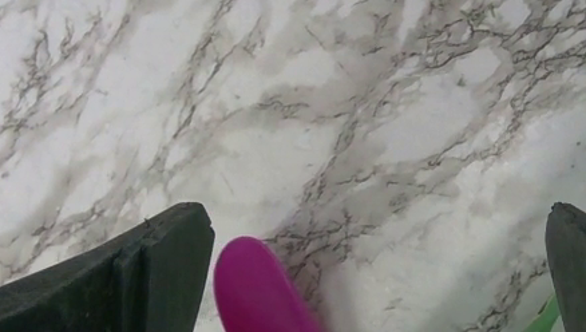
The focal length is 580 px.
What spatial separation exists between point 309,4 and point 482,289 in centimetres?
24.6

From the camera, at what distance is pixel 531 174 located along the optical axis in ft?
1.226

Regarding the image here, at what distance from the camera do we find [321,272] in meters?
0.428

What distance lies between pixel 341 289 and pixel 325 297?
0.014 meters

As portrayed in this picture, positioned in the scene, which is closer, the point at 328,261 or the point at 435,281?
the point at 435,281

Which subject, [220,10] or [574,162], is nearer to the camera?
[574,162]

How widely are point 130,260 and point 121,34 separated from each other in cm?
43.0

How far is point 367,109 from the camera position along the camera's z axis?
422mm

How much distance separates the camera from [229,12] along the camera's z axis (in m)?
0.472

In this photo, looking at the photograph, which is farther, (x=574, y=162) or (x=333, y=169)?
(x=333, y=169)

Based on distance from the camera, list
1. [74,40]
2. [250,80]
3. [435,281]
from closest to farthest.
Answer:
[435,281], [250,80], [74,40]

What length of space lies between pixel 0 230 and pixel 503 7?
45.2cm

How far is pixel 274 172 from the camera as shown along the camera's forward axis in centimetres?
44.7

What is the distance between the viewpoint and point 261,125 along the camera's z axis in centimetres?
45.4

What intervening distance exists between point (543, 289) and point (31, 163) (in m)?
0.427

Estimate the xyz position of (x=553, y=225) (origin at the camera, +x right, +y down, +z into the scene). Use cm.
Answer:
(6.5, 1.5, 13.8)

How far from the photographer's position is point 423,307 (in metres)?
0.398

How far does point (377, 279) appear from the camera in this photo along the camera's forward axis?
0.412m

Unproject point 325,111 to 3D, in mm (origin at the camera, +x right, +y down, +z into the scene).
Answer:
(26, -40, 435)

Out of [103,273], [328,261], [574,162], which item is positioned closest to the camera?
[103,273]

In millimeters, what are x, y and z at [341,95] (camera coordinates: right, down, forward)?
(37, -52, 430)

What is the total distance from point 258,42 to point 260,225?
0.463ft

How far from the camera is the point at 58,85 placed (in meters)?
0.530
